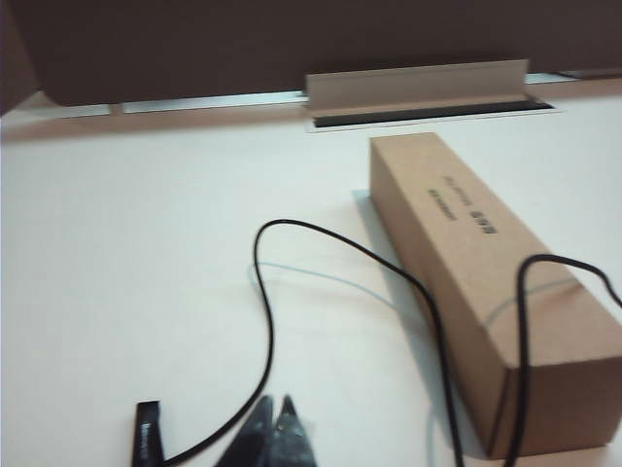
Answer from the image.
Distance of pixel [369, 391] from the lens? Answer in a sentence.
I'd estimate 0.264 m.
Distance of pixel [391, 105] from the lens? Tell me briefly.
Maybe 0.739 m.
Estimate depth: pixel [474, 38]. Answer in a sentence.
The depth is 0.740 m.
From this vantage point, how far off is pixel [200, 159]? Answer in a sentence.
It's 0.572 m away.
